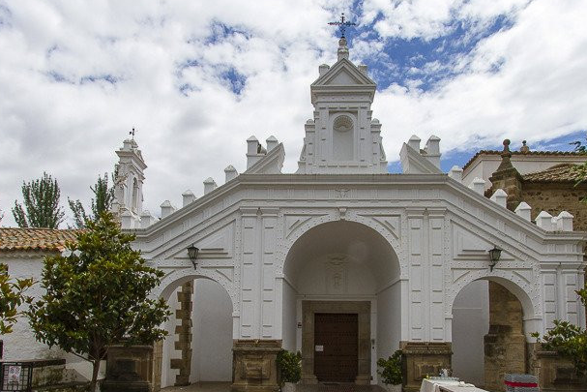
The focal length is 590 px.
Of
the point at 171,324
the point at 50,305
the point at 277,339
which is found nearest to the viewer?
the point at 50,305

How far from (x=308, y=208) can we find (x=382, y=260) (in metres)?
3.23

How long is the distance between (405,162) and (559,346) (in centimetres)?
612

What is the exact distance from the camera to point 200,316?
20.5 meters

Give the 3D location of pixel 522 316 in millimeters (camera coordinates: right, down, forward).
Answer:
(6536, 3456, 16846)

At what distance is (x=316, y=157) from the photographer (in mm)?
16493

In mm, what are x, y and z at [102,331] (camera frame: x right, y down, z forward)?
(-4342, 3070, 13171)

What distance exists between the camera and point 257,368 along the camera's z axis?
595 inches

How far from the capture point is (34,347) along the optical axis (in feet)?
51.4

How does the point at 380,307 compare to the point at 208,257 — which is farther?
the point at 380,307

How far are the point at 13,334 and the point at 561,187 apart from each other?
55.8 feet

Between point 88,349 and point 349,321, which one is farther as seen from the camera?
point 349,321

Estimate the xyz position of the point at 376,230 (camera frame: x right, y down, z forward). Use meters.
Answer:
(2.24, 0.95, 15.95)

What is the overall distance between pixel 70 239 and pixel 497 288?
12726mm

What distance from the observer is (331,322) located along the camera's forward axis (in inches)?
789

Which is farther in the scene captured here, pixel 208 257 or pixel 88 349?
pixel 208 257

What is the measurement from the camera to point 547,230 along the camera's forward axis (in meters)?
15.8

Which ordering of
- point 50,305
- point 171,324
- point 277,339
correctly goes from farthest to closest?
point 171,324
point 277,339
point 50,305

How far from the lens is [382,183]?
52.6 ft

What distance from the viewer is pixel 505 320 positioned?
57.7ft

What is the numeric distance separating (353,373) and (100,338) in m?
9.36

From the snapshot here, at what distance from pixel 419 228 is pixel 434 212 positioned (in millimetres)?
611

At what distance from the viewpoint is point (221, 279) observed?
15786 mm
